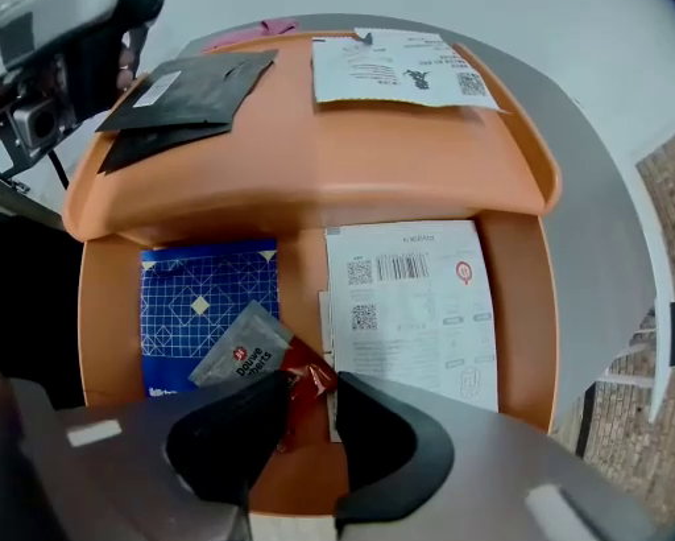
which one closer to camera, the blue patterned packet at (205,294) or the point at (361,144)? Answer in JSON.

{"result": "point at (361,144)"}

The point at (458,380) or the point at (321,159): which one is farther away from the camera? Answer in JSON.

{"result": "point at (458,380)"}

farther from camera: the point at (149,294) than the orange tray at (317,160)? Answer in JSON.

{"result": true}

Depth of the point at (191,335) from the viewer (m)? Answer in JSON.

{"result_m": 0.094}

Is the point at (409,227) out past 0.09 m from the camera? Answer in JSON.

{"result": true}

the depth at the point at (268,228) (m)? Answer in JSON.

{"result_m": 0.104}

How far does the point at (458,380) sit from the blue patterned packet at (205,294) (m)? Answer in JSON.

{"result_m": 0.157}

